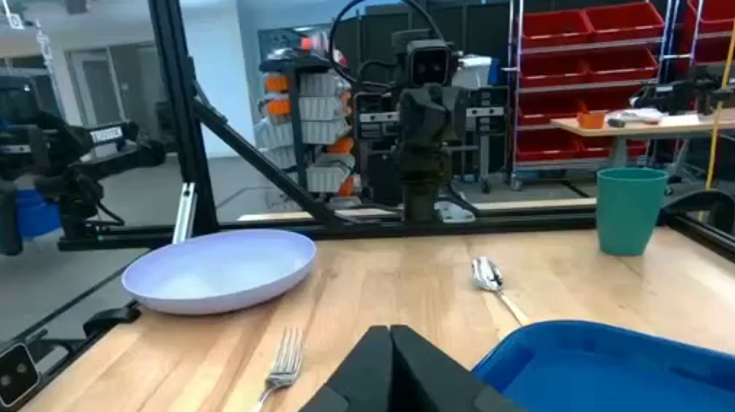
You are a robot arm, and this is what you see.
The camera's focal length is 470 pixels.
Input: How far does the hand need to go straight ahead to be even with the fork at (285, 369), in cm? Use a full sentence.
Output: For the fingertips to be even with the fork at (285, 369), the arm must advance 24.3 cm.
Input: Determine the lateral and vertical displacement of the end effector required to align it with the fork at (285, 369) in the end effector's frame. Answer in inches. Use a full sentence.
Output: To center the fork at (285, 369) on the tool axis, the gripper moves 2.3 in left and 6.6 in down.
